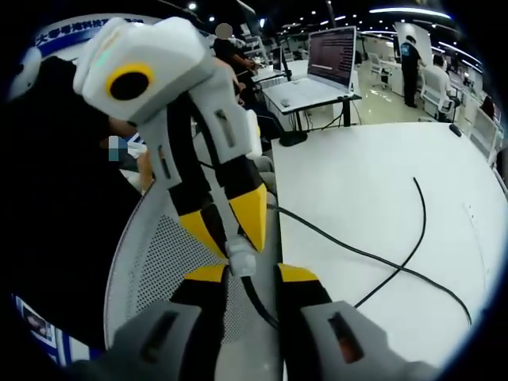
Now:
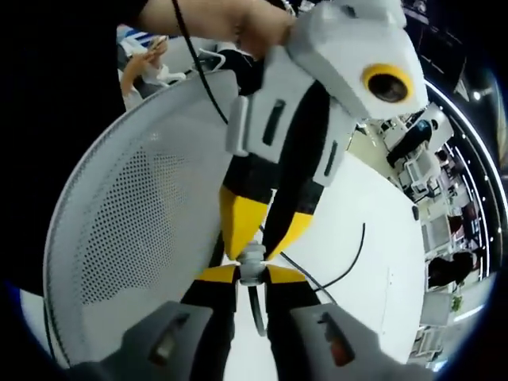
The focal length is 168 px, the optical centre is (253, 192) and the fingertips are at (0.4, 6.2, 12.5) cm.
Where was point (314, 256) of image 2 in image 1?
[378, 239]
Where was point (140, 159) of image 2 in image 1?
[166, 223]
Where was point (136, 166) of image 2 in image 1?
[164, 230]
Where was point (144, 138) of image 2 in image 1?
[162, 208]
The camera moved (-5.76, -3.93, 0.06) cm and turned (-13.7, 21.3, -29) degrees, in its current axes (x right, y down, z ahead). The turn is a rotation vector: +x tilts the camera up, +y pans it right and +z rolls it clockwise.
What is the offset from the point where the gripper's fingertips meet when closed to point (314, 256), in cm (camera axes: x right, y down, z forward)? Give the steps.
Same point in image 1: (378, 239)
Lens distortion: too large to triangulate
Depth: about 34.3 cm
Right of the camera: about 13.8 cm
Down from the camera: about 14.6 cm
From the fingertips = (right, down, depth) - fingertips = (13.8, 14.6, 34.3) - (0.4, 6.2, 12.5) = (13.4, 8.4, 21.8) cm
Is that point where the fingertips would close? no
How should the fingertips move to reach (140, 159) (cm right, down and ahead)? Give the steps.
Same point in image 1: (166, 223)
Lens distortion: large, but it has little effect on this depth
Corrected for the turn = (166, 223) rotated by (13.7, -21.3, 29) degrees = (67, 104)
Disparity in x = 67 - 140 = -73 px
Pixels from centre = 67 - 253 = -186 px
Depth = (focal length * move right - pixels from centre * move ahead) / disparity = (168 * (-5.76) - (-186) * 0.06) / (-73) = (-967.68 - (-11.16)) / (-73) = -956.52 / (-73) = 13.1 cm
Right of the camera: about -10.8 cm
Down from the camera: about -3.1 cm
From the fingertips = (right, down, depth) - fingertips = (-10.8, -3.1, 13.1) - (0.4, 6.2, 12.5) = (-11.2, -9.3, 0.6) cm
Is that point where the fingertips would close? no
